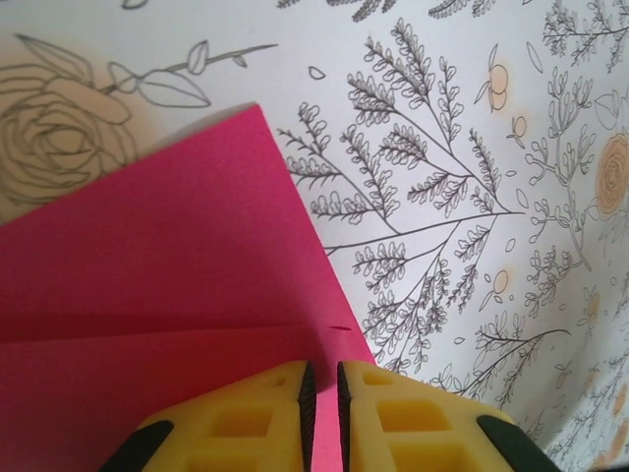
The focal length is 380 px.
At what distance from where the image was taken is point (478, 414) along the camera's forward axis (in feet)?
0.21

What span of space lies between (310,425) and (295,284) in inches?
1.26

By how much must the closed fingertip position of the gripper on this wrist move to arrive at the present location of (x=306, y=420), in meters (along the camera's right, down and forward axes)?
(-0.004, 0.004, -0.015)

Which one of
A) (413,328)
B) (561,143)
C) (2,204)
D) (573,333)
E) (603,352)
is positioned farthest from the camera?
(603,352)

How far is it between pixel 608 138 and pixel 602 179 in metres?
0.02

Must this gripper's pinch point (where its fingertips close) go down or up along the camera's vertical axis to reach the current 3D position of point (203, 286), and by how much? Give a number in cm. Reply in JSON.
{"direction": "up", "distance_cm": 2.5}

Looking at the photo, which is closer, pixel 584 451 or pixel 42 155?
pixel 42 155

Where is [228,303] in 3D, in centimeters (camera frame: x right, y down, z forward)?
(-1.8, 1.4, 7.8)

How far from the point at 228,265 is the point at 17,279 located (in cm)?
3.4

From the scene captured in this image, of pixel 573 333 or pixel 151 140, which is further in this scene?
pixel 573 333

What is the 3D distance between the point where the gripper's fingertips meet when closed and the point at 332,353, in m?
0.006

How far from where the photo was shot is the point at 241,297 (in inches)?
3.13

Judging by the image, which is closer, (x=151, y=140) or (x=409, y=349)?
(x=151, y=140)

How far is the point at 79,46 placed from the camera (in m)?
0.06

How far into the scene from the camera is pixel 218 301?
77 millimetres

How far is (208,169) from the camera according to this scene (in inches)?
2.82

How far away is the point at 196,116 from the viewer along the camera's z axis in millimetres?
70

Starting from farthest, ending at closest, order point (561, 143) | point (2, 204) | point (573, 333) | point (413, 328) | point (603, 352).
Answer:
point (603, 352) → point (573, 333) → point (561, 143) → point (413, 328) → point (2, 204)

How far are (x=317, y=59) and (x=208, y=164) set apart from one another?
0.111 feet

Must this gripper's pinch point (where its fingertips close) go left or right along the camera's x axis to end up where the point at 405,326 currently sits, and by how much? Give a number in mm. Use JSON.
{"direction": "right", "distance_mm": 24}

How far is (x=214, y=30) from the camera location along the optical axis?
0.227ft

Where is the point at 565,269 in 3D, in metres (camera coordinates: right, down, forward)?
(0.111, 0.015, 0.170)

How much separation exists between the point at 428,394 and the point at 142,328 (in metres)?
0.05

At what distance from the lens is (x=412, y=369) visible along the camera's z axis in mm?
119

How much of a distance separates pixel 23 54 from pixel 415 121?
0.08 metres

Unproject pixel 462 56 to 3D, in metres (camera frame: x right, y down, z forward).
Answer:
(0.041, -0.051, 0.108)

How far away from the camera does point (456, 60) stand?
106 millimetres
